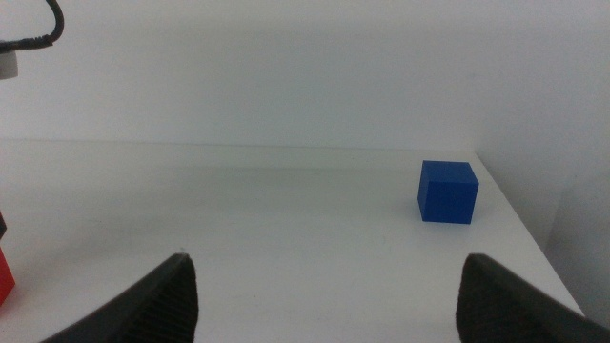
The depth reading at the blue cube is 0.45m.
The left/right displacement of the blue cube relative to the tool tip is 0.14m right.
